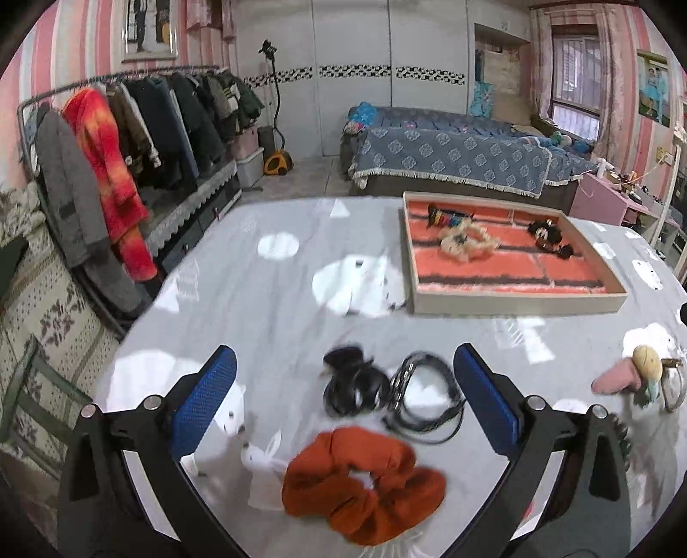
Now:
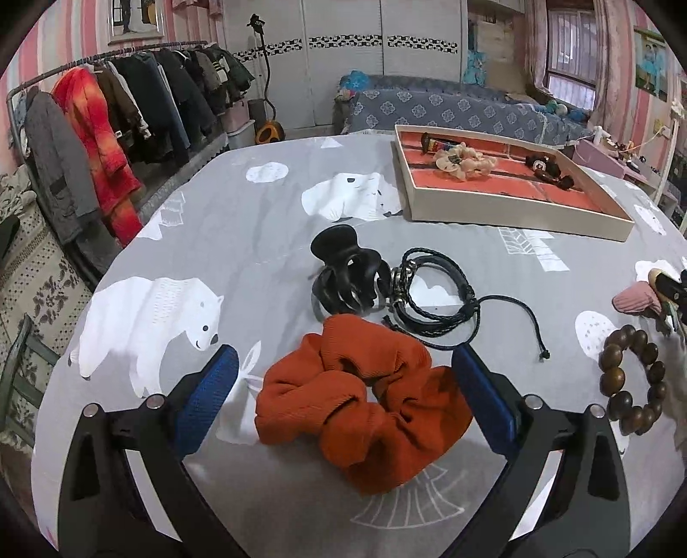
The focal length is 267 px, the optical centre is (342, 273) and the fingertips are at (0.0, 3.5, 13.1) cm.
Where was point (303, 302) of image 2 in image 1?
[315, 401]
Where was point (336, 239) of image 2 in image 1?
[345, 355]
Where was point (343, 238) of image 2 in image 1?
[351, 355]
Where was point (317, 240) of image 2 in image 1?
[329, 355]
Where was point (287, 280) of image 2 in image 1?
[301, 376]
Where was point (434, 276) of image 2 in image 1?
[429, 374]
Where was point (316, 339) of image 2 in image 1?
[327, 438]
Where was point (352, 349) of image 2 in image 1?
[355, 454]
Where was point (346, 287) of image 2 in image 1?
[352, 396]
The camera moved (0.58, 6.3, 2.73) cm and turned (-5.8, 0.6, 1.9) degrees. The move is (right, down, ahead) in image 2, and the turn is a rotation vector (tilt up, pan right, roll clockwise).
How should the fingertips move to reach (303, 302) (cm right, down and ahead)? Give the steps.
Match in image 1: (315, 401)
Lens distortion: too large to triangulate
Estimated depth ≈ 18.2 cm
Right of the camera = (x - centre x) · depth / focal length = (303 - 342) · 18.2 / 267 = -2.7 cm
Down from the camera = (y - centre y) · depth / focal length = (302 - 273) · 18.2 / 267 = 2.0 cm
From the fingertips = (right, down, depth) - fingertips = (-2.7, 2.0, 18.2) - (0.0, 3.5, 13.1) = (-2.7, -1.5, 5.1) cm
Would closing now pinch that exact spot? no
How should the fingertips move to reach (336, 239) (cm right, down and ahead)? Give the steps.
Match in image 1: (345, 355)
Lens distortion: small
With the camera's turn undone = (345, 355) rotated by (5.8, -0.6, -1.9) degrees = (344, 326)
Shift in y = 326 - 239 = 87 px
Pixels from centre = 326 - 273 = 53 px
Depth = (focal length · move down - pixels from centre · move ahead) / shift = (267 · 6.3 - 53 · 2.73) / 87 = (1682.1 - 144.69) / 87 = 1537.41 / 87 = 17.7 cm
Right of the camera = (x - centre x) · depth / focal length = (336 - 342) · 17.7 / 267 = -0.4 cm
Down from the camera = (y - centre y) · depth / focal length = (239 - 273) · 17.7 / 267 = -2.3 cm
From the fingertips = (right, down, depth) - fingertips = (-0.4, -2.3, 17.7) - (0.0, 3.5, 13.1) = (-0.4, -5.8, 4.6) cm
Would closing now pinch that exact spot? no
